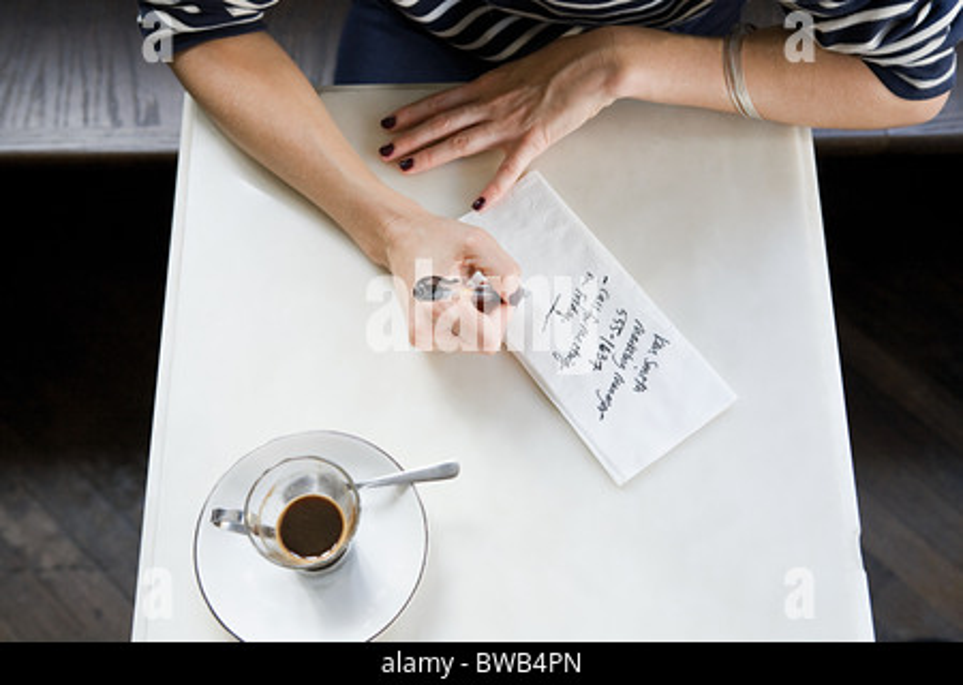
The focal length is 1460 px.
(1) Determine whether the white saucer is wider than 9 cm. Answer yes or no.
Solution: Yes
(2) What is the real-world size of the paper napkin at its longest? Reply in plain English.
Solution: Taking its longest dimension, the paper napkin measures about 19.2 cm.
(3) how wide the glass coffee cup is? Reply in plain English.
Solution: From the image, the width of the glass coffee cup is estimated at 6.8 cm.
